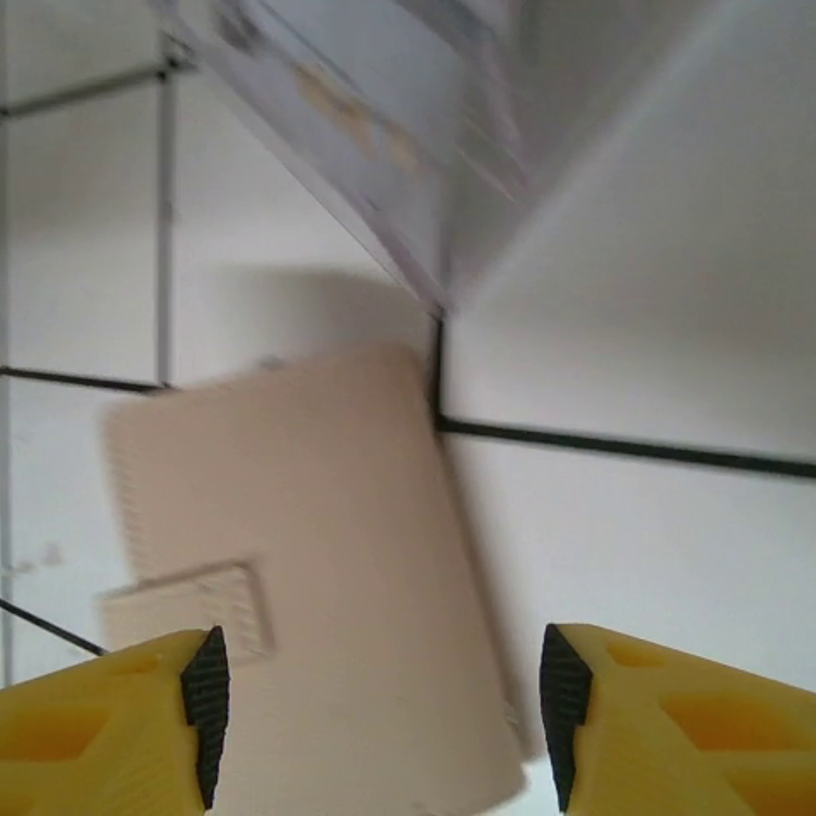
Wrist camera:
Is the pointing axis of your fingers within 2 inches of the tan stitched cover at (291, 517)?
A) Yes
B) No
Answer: A)
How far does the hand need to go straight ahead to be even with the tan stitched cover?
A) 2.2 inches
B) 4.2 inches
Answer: A)
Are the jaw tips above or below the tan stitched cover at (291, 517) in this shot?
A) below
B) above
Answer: A)
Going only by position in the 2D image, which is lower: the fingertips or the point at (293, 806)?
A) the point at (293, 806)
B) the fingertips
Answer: A)
